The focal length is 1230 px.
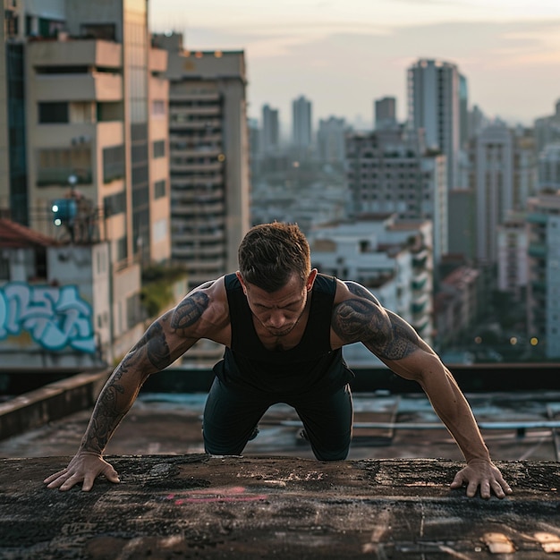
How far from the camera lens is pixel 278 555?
254cm

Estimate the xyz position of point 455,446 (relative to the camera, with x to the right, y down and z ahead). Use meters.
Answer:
(0.87, 0.82, 6.06)

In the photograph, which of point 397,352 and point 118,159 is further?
point 118,159

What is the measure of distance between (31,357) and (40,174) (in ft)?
30.6

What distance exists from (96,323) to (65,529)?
24.3 m

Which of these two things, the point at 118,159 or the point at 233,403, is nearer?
the point at 233,403

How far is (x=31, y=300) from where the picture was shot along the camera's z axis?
23.9 meters

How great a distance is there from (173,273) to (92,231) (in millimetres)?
15165

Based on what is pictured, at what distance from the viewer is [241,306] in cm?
335

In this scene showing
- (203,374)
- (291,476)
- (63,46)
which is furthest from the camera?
(63,46)

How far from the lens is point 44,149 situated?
33000 mm

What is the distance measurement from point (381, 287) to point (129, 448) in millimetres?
53162

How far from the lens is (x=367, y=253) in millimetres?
61844

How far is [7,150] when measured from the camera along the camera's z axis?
3172 cm

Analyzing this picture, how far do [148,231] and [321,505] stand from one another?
38358mm

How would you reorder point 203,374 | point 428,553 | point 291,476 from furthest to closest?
point 203,374 → point 291,476 → point 428,553

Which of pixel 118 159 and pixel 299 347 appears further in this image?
pixel 118 159

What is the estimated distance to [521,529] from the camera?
8.78 ft

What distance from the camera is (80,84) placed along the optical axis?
33.5m

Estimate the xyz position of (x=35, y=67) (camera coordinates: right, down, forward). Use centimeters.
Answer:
(-655, -569, 3288)

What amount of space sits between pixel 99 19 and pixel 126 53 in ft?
4.30

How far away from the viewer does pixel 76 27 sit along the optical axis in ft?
119

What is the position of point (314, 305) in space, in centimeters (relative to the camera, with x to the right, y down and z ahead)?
(9, 7, 335)
